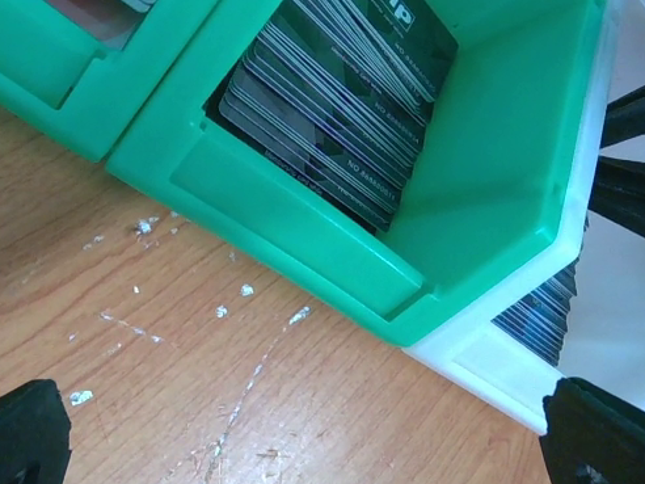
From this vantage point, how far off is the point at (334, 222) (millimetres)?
155
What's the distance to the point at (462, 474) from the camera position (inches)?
9.5
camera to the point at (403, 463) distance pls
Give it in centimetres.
22.1
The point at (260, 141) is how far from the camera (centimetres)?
18.1
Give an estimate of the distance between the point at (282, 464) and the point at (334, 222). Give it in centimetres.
9.5
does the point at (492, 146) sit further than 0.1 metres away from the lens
yes
